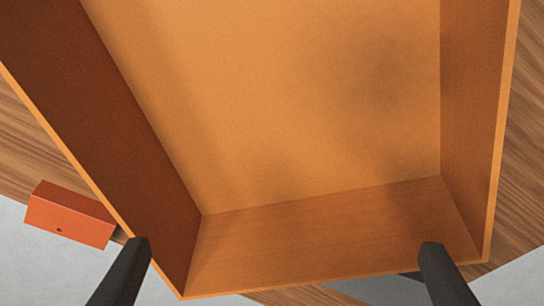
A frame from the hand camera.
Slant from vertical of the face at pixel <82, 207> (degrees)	1
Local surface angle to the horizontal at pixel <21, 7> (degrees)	90
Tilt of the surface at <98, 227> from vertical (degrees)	90
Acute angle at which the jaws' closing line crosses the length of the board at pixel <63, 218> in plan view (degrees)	32
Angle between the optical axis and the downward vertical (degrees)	38
